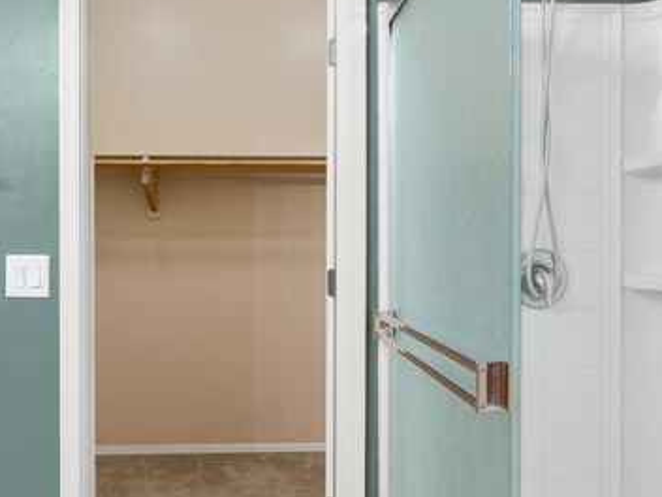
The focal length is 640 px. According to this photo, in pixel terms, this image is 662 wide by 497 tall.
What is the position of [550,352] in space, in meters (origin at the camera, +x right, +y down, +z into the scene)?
(0.59, 0.29, 1.80)

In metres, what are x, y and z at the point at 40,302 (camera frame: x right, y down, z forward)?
(-0.81, 0.15, 1.71)

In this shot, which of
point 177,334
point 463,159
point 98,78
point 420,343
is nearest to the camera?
point 463,159

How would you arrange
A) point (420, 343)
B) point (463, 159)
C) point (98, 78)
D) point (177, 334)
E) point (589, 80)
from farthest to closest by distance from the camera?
point (177, 334), point (98, 78), point (589, 80), point (420, 343), point (463, 159)

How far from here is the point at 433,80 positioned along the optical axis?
1.37 metres

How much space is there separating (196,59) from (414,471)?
85.8 inches

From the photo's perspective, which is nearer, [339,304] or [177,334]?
[339,304]

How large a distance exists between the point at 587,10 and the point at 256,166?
181cm

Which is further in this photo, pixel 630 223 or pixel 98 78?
pixel 98 78

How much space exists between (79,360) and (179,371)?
1779 mm

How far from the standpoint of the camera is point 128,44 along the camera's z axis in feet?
9.60

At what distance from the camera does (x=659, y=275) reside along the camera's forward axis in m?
1.68

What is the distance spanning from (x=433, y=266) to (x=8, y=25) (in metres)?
1.32

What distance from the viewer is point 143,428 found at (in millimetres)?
3441

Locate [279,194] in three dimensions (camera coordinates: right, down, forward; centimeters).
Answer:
(-29, -29, 346)

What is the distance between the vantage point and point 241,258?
11.3 feet

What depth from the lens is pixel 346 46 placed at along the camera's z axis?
180 centimetres

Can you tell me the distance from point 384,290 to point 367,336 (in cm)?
14

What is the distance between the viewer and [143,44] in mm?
2935

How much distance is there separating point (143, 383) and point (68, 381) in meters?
1.80

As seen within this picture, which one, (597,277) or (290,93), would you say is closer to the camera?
(597,277)

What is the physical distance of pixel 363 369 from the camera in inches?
71.5

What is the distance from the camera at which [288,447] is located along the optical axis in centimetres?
353
